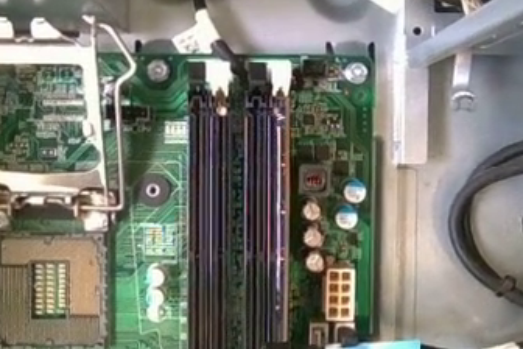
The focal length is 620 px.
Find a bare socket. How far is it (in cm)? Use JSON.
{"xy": [47, 290], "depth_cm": 22.5}
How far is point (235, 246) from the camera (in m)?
0.22
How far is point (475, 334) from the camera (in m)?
0.25
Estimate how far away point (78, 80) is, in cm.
22.3
